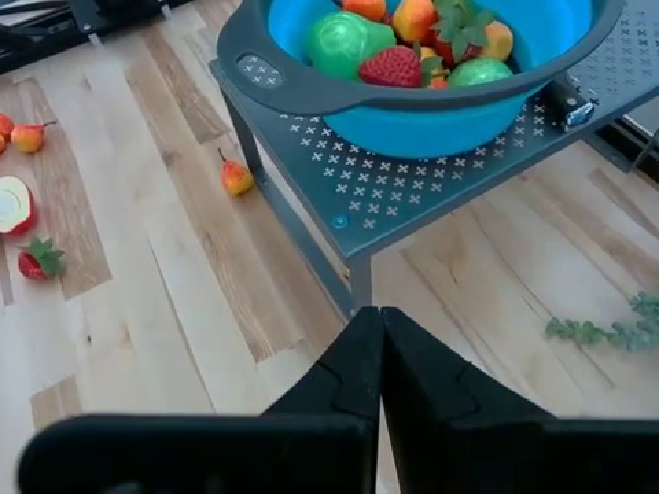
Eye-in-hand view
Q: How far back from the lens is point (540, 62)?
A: 27.4 cm
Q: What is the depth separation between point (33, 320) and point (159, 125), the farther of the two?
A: 12.0 cm
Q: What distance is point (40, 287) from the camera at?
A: 42.6 cm
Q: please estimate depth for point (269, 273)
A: 40.9 cm
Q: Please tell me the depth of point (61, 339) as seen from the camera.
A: 39.6 cm
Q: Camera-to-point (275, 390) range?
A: 35.2 cm
